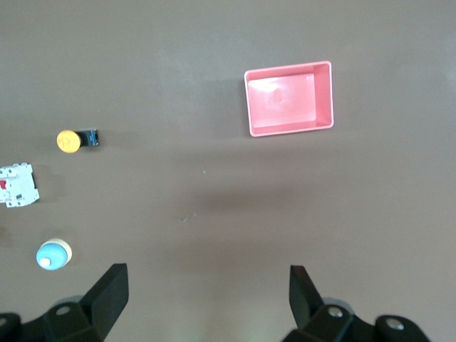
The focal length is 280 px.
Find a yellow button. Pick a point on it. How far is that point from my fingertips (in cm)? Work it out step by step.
Where the fingertips would meet: at (211, 272), depth ≈ 16.4 cm
Yellow button: at (68, 140), depth ≈ 45.5 cm
Forward = object depth - fingertip depth = 45.5 - 16.4 = 29.1 cm
Right of the fingertips ≈ -25.7 cm
Down from the fingertips ≈ -11.2 cm
Total distance = sqrt(forward^2 + right^2 + down^2) = sqrt(29.1^2 + (-25.7)^2 + (-11.2)^2) = 40.4 cm
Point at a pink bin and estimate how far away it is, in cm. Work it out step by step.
Position in the image: (288, 97)
Edges: (247, 104), (331, 94)
Size in the image = sqrt((331 - 247)^2 + (104 - 94)^2) = 85 px
Physical size ≈ 15.2 cm
Depth = focal length * physical size / size in the image = 280 * 15.2 / 85 = 50.1 cm
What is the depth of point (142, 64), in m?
0.514
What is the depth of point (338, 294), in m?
0.621
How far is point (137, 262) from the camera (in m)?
0.601
